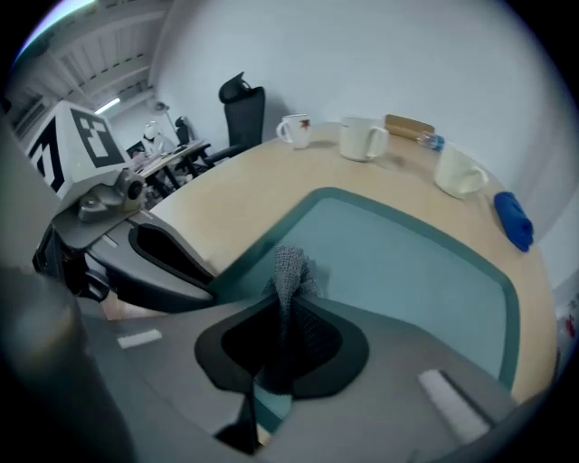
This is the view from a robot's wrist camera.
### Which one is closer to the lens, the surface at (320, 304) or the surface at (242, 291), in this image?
The surface at (320, 304)

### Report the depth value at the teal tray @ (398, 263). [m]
0.116 m

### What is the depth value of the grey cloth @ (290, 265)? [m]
0.110 m

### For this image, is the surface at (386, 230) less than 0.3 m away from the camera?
Yes

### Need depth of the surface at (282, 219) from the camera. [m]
0.159 m

